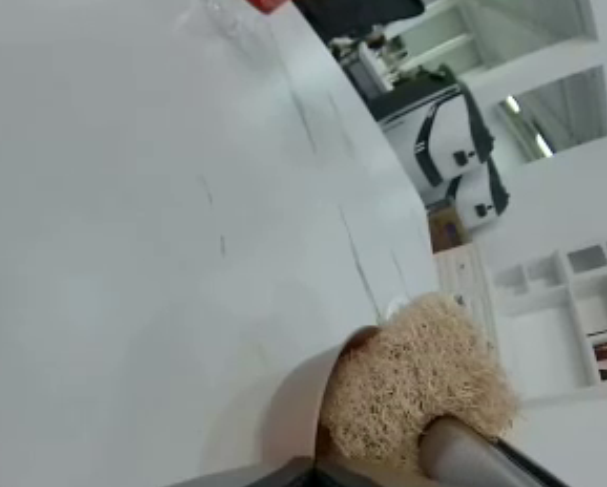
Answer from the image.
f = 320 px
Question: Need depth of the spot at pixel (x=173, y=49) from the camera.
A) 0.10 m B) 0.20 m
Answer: B) 0.20 m

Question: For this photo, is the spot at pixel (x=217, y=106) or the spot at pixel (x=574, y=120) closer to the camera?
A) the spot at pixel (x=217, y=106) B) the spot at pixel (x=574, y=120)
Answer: A) the spot at pixel (x=217, y=106)

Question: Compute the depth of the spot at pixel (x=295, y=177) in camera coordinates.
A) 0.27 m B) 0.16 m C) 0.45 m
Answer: A) 0.27 m

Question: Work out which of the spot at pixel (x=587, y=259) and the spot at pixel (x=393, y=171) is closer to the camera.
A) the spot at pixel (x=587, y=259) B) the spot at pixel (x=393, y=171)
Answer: B) the spot at pixel (x=393, y=171)

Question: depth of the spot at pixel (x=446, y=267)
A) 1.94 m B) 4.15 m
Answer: A) 1.94 m

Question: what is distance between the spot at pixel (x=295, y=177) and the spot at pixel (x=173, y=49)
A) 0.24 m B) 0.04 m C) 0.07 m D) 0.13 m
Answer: D) 0.13 m

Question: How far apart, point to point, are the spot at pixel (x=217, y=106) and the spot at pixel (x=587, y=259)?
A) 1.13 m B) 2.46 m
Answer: B) 2.46 m

